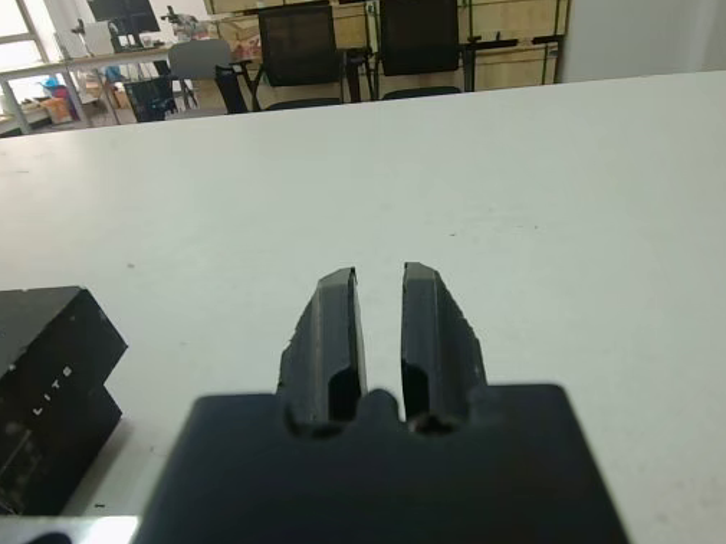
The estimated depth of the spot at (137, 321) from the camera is 19.5 cm.
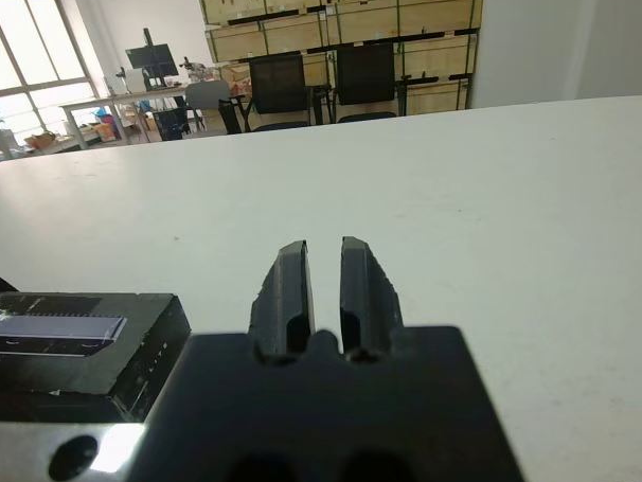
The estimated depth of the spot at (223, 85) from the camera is 232.8 cm.
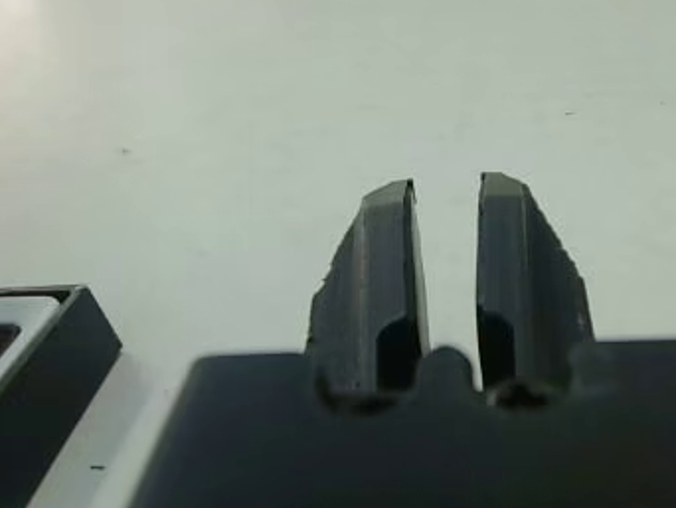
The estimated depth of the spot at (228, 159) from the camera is 23.9 cm.
